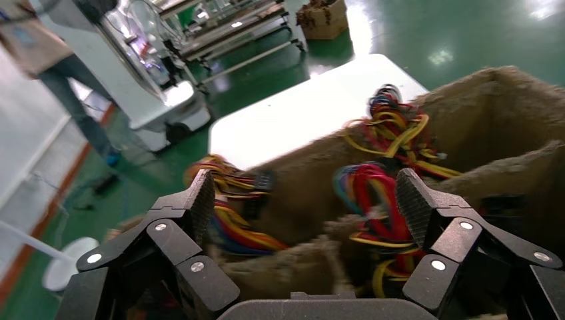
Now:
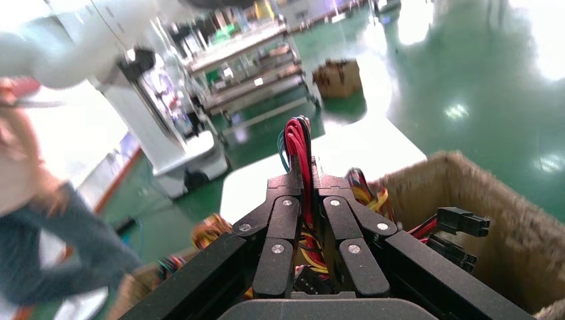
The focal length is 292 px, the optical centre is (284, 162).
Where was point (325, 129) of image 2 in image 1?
[310, 74]
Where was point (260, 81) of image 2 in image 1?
[239, 22]
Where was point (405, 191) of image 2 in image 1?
[442, 115]
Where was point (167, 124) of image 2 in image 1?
[141, 73]
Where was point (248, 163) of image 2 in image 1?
[232, 111]
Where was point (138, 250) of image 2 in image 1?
[124, 205]
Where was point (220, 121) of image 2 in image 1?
[198, 69]
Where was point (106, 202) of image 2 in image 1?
[84, 159]
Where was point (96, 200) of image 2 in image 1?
[73, 157]
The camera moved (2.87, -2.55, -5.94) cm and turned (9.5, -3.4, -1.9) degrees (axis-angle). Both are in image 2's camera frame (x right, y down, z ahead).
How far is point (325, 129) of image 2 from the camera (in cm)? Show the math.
Match in image 1: (310, 74)
Lens distortion: small
Without the rotation = (310, 74) rotated by (-9.5, 3.4, 1.9) degrees = (328, 125)
Parallax in y = 125 - 129 = -4 px, too small to triangulate
Estimated depth ≈ 274.2 cm
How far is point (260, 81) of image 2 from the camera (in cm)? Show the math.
Match in image 1: (239, 22)
Lens distortion: small
Without the rotation = (239, 22) rotated by (-9.5, 3.4, 1.9) degrees = (262, 77)
Parallax in y = 77 - 81 = -4 px, too small to triangulate
Estimated depth ≈ 319.4 cm
